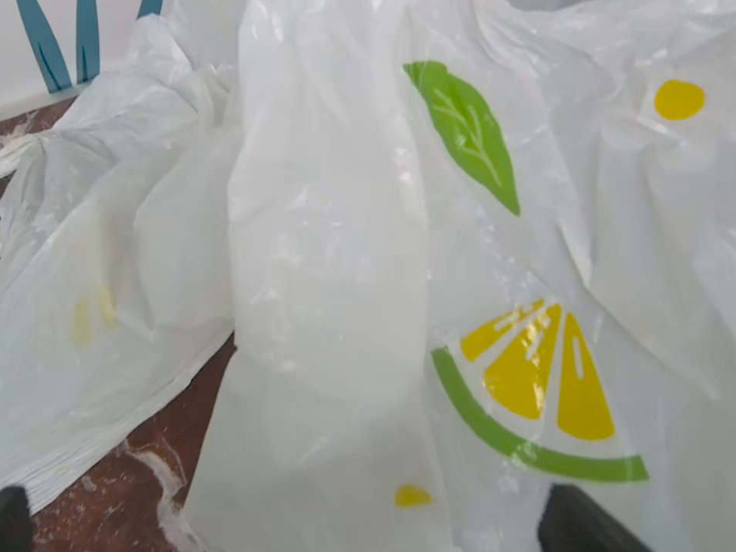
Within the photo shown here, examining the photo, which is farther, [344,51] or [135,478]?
[135,478]

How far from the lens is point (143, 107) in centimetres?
28.4

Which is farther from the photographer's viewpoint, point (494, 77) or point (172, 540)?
point (172, 540)

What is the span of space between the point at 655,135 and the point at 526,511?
0.113 meters

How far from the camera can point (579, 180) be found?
0.175 meters

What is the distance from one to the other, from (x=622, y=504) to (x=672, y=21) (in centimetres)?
13.9

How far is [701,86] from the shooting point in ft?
0.549

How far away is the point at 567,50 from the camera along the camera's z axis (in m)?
0.174

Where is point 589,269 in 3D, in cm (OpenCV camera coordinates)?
(6.7, -0.3, 17.8)

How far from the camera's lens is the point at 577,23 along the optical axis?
17.9 centimetres

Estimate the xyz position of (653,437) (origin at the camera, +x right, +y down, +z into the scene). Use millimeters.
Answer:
(81, 42, 173)

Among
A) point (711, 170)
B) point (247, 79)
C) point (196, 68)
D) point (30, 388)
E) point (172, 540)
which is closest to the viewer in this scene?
point (247, 79)

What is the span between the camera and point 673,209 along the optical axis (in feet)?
0.545

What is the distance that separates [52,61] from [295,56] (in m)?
0.383

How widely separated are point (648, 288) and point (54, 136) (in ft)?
0.928

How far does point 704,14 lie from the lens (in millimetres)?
173

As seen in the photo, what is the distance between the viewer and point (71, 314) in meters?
0.178
